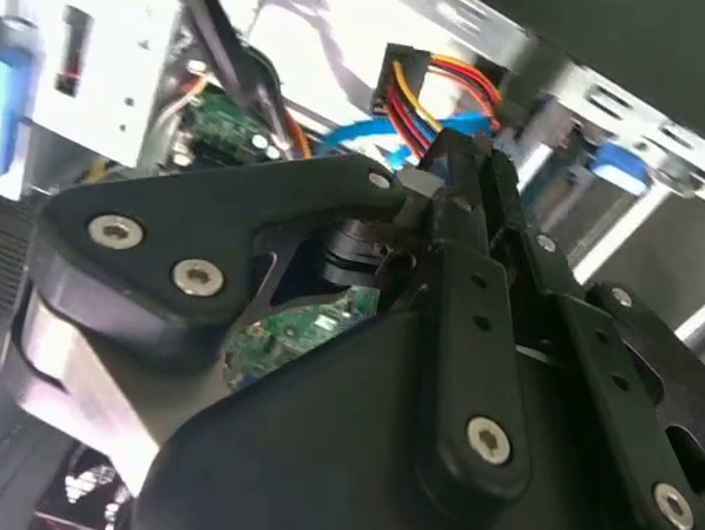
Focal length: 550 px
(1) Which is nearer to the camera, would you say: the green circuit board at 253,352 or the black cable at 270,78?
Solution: the black cable
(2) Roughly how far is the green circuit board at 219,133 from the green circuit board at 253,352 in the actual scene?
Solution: 18.9 cm
